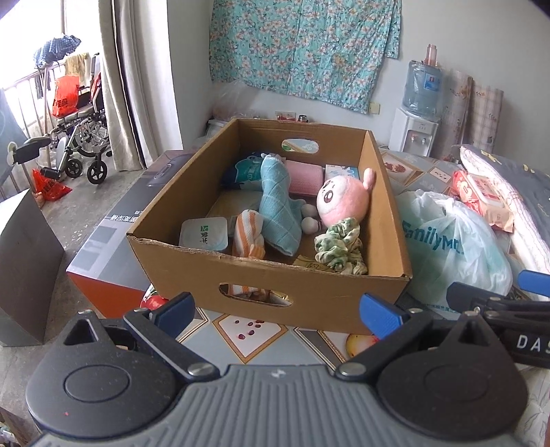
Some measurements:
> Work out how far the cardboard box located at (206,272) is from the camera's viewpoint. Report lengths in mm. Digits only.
248
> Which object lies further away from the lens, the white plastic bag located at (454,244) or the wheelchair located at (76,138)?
wheelchair
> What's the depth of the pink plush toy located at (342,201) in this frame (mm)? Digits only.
366
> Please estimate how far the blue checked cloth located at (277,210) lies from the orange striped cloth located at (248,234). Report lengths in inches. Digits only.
2.5
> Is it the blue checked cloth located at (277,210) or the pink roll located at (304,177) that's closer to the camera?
blue checked cloth
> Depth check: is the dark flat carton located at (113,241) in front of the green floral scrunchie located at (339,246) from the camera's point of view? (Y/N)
N
